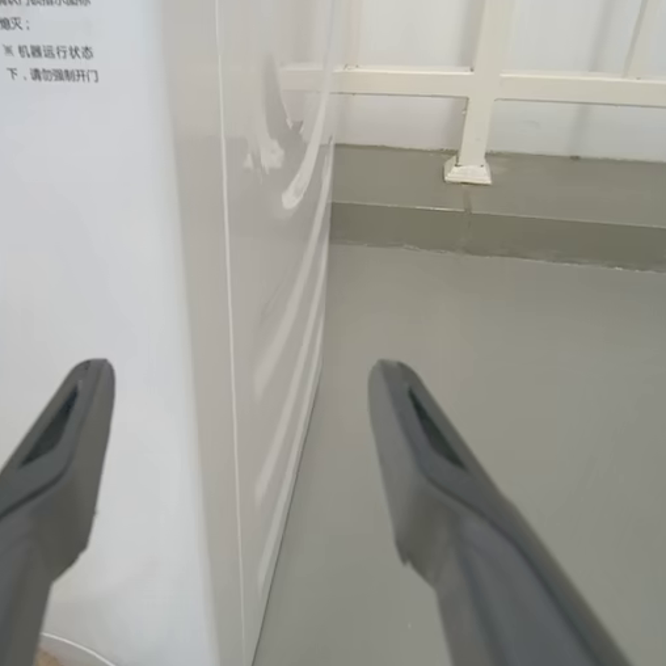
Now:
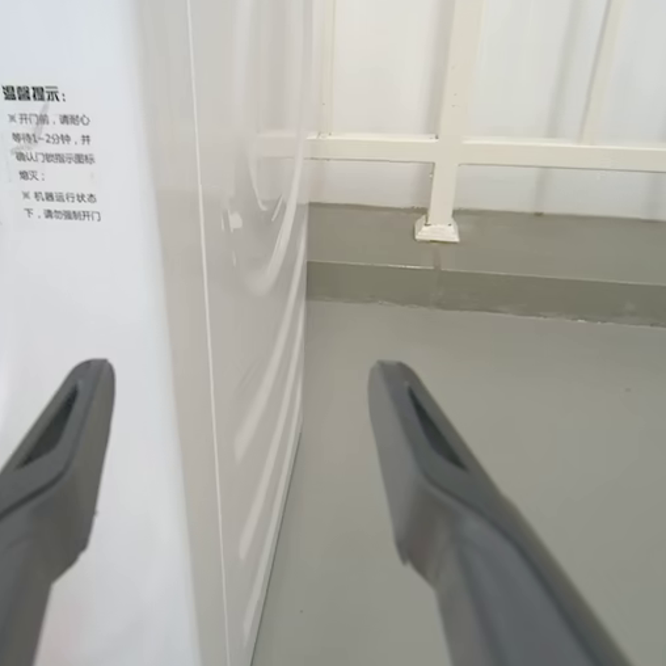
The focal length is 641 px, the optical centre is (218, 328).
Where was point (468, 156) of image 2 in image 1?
[505, 91]
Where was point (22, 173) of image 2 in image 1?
[3, 21]
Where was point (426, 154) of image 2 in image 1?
[460, 87]
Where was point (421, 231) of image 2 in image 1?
[451, 172]
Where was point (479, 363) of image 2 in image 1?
[508, 311]
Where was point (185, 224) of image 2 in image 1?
[201, 98]
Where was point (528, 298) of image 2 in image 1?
[562, 244]
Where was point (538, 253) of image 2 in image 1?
[574, 197]
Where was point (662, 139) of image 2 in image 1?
out of view
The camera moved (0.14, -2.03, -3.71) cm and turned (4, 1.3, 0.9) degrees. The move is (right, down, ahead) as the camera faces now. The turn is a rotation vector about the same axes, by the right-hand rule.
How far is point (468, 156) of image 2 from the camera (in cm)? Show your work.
Match in image 1: (505, 91)
Lens distortion: small
With the camera's turn undone = (505, 91) rotated by (-4, -1.3, -0.9) degrees = (478, 138)
Parallax in y = 138 - 156 = -18 px
Pixels from centre = 138 - 328 = -190 px
Depth = (focal length × move down - pixels from centre × move ahead) / parallax = (641 × (-2.03) - (-190) × (-3.71)) / (-18) = (-1301.23 - 704.9) / (-18) = -2006.13 / (-18) = 111.5 cm
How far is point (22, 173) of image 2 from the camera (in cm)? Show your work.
Match in image 1: (3, 21)
Lens distortion: small
With the camera's turn undone = (3, 21) rotated by (-4, -1.3, -0.9) degrees = (-11, 76)
Parallax in y = 76 - 173 = -97 px
Pixels from centre = 76 - 328 = -252 px
Depth = (focal length × move down - pixels from centre × move ahead) / parallax = (641 × (-2.03) - (-252) × (-3.71)) / (-97) = (-1301.23 - 934.92) / (-97) = -2236.15 / (-97) = 23.1 cm
